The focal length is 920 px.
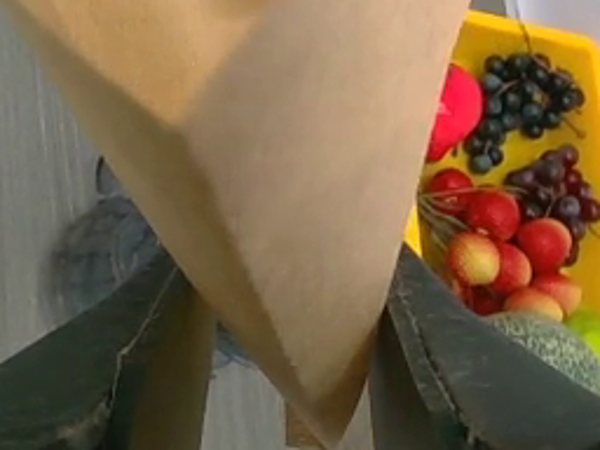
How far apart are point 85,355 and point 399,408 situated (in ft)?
0.123

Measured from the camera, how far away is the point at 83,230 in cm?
52.9

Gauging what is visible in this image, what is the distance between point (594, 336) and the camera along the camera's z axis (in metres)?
0.707

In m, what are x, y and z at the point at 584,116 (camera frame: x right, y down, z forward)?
(0.245, -0.094, 0.783)

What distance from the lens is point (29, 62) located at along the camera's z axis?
1.824ft

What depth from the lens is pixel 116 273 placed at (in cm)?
48.0

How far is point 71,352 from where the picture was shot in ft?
0.309

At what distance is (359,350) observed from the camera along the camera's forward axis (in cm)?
12.2

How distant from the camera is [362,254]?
11.1 centimetres

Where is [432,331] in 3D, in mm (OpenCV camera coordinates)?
(14, 11, 102)

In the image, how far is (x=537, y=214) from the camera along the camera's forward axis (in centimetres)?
72.8

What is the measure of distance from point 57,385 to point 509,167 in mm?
717

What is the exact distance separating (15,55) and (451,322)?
49.9 cm

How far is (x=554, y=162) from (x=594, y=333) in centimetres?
14.1

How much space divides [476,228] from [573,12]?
10.04 inches

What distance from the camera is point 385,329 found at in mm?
118

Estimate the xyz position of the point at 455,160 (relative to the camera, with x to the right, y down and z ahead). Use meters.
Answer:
(0.125, -0.053, 0.738)
